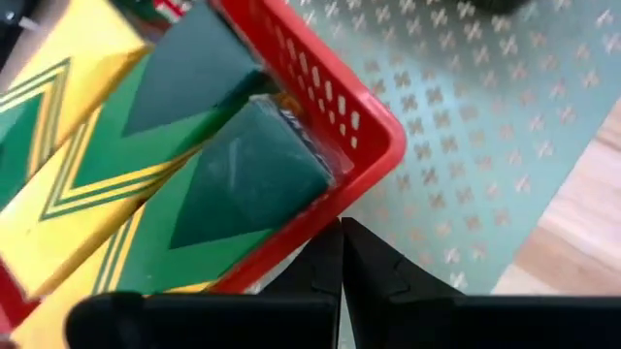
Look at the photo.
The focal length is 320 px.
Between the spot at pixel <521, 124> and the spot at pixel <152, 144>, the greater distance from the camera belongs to the spot at pixel <521, 124>.
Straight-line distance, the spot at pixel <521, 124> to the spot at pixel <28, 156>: 0.177 m.
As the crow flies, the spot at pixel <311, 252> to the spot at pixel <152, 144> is 0.053 m.
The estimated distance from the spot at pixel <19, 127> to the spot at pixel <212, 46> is 0.065 m.
